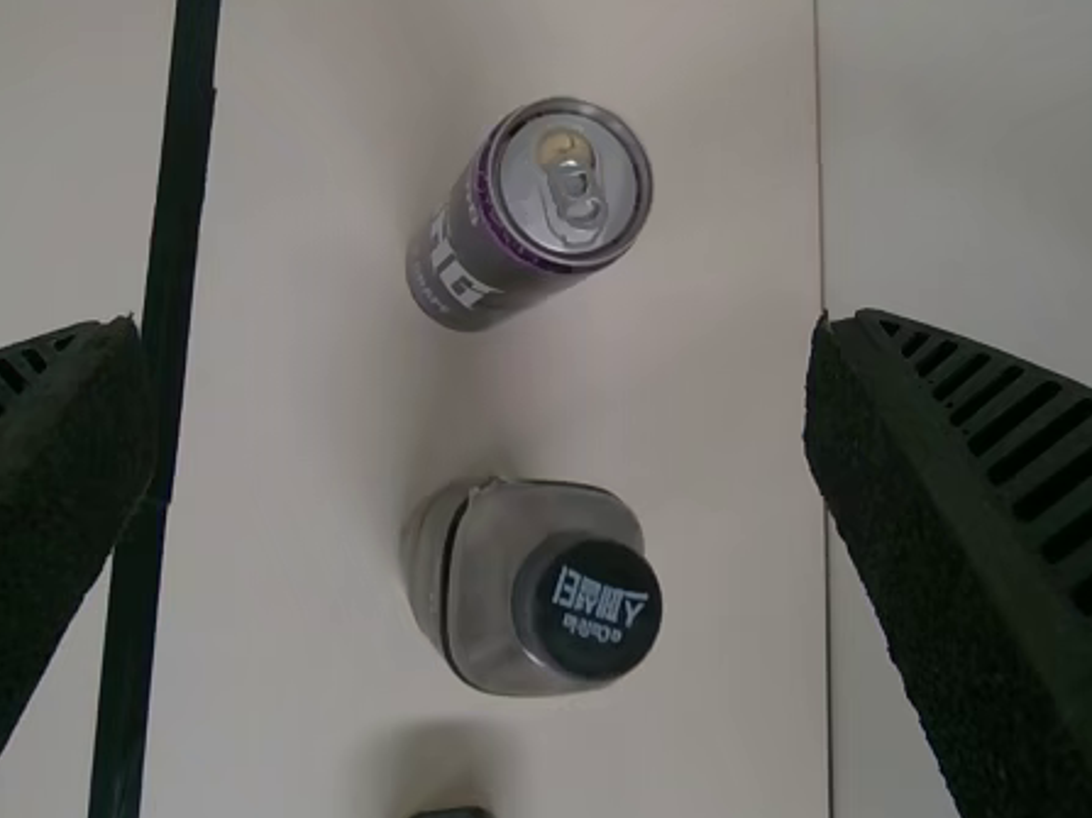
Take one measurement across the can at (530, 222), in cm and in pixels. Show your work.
Real size ≈ 5.1 cm
Edges: (470, 162), (586, 278)
Apparent size = √((586 - 470)² + (278 - 162)²) = 164 px
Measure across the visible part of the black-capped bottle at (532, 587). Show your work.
Real size ≈ 6.3 cm
Edges: (532, 482), (532, 694)
Apparent size = 694 - 482 = 212 px
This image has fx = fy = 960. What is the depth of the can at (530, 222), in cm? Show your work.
Distance from the camera = focal length · real size / apparent size = 960 · 5.1 / 164 = 29.9 cm
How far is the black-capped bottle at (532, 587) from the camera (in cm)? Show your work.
Distance from the camera = focal length · real size / apparent size = 960 · 6.3 / 212 = 28.5 cm
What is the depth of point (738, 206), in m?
0.486
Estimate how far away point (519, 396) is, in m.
0.435
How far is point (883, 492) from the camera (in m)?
0.092
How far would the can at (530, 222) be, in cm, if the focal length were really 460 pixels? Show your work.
Distance from the camera = focal length · real size / apparent size = 460 · 5.1 / 164 = 14.3 cm
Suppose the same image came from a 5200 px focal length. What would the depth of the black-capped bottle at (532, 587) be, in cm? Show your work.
Distance from the camera = focal length · real size / apparent size = 5200 · 6.3 / 212 = 154.5 cm
